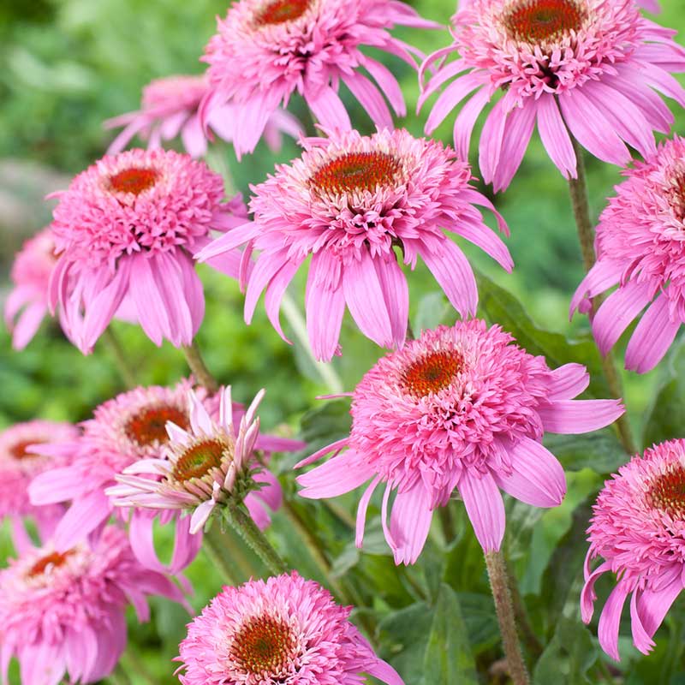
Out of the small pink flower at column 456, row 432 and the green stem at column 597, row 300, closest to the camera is the small pink flower.
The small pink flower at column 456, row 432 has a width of 7.6 centimetres.
